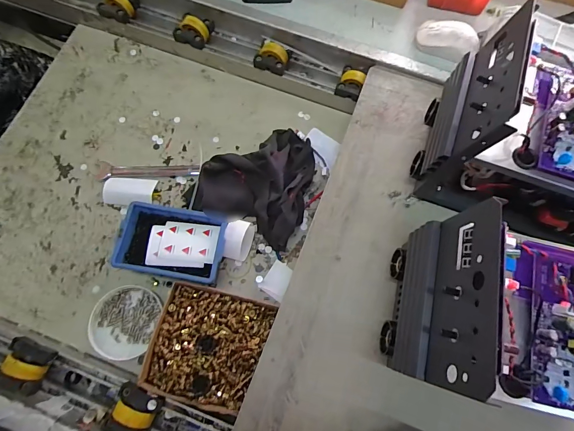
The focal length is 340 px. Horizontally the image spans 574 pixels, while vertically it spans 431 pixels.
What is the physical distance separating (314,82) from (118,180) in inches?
14.10

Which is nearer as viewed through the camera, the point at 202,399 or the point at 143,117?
the point at 202,399

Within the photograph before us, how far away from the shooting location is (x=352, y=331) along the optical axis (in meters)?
0.42

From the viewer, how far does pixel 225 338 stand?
44.4 cm

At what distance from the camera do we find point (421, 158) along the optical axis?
431 millimetres

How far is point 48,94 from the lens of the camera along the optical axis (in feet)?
1.96

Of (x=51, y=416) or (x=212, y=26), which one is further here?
(x=212, y=26)

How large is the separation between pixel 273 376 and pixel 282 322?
62 mm

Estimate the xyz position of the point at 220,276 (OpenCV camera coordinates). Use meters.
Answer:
(-0.101, 0.092, 0.510)

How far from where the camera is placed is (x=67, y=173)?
55.3 centimetres

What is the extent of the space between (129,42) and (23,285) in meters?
0.45

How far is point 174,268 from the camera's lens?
0.48 m

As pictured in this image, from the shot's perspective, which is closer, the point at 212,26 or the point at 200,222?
the point at 200,222

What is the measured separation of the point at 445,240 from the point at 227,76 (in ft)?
1.56

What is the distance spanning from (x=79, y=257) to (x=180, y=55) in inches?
15.25

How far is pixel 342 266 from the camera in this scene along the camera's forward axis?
17.54 inches

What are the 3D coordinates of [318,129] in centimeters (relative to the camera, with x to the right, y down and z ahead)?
(5.4, -14.9, 58.6)

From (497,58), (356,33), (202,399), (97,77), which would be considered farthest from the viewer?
(97,77)

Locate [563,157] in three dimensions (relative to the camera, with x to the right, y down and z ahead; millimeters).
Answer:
(270, -56, 331)

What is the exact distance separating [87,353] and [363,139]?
487mm

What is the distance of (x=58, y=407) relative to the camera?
40.3 cm

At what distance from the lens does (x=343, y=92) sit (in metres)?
0.56

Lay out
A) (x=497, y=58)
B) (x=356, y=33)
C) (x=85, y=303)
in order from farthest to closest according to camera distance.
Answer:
(x=356, y=33)
(x=85, y=303)
(x=497, y=58)
